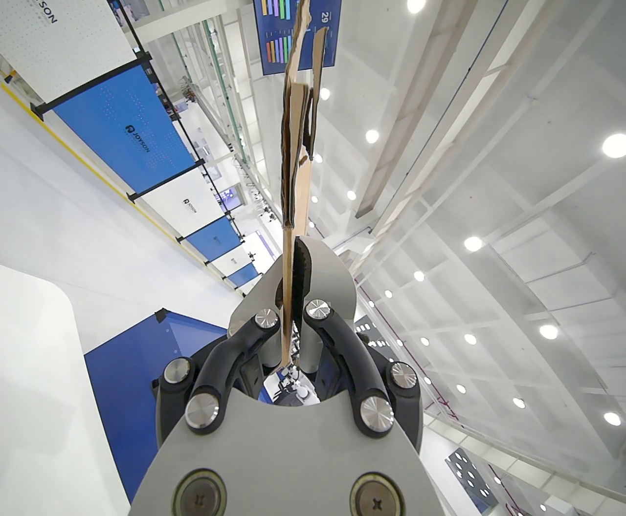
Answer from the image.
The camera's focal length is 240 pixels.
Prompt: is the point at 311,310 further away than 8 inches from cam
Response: No.

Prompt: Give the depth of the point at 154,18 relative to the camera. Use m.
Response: 2.38

